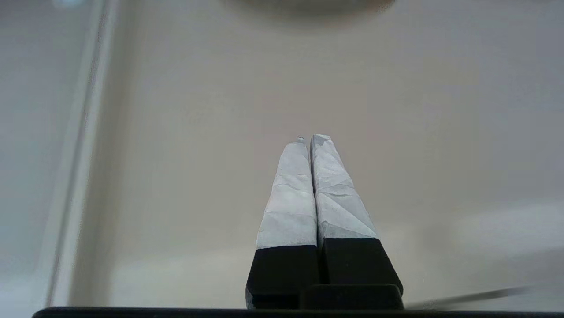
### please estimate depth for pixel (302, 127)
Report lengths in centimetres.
28.5cm

